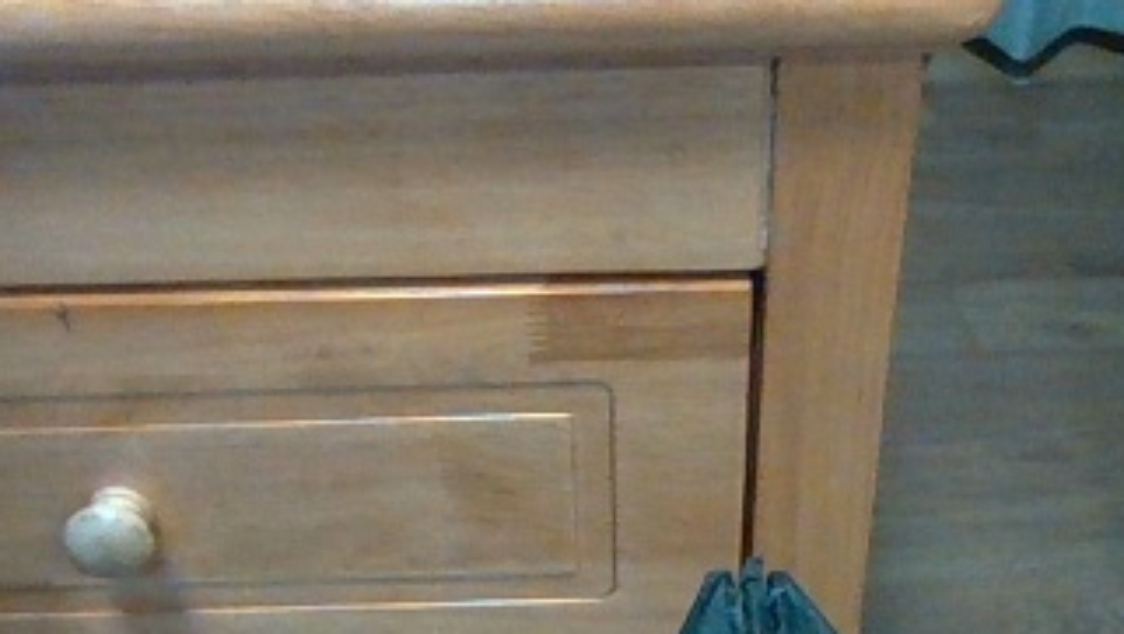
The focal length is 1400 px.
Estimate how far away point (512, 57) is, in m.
0.328
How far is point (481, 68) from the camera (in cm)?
33.5
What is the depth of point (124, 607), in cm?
42.7
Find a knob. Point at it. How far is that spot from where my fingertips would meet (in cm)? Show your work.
Where the fingertips would meet: pixel (710, 607), depth ≈ 10.0 cm
Knob: pixel (113, 537), depth ≈ 39.0 cm
Ahead = object depth - fingertip depth = 39.0 - 10.0 = 29.0 cm
Right of the fingertips ≈ -14.4 cm
Down from the fingertips ≈ 4.6 cm
Distance = sqrt(ahead^2 + right^2 + down^2) = sqrt(29.0^2 + (-14.4)^2 + 4.6^2) = 32.7 cm
